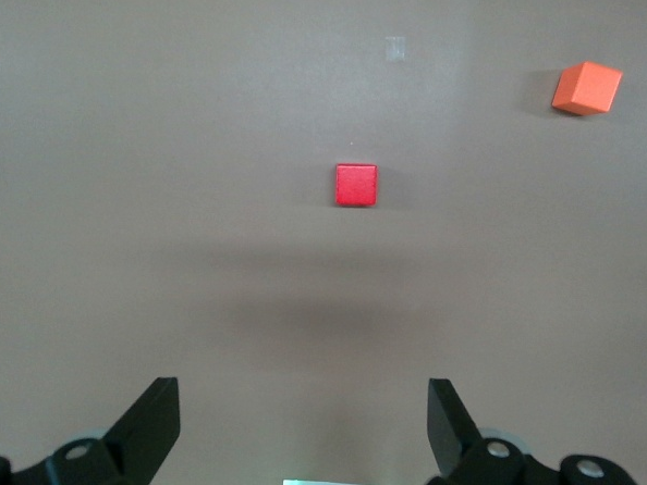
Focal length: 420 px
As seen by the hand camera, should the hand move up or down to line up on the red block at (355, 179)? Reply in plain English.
Camera frame says up.

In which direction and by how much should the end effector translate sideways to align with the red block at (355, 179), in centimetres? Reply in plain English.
I'd say 4.0 centimetres to the right.

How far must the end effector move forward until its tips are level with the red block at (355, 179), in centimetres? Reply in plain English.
36.7 centimetres more.

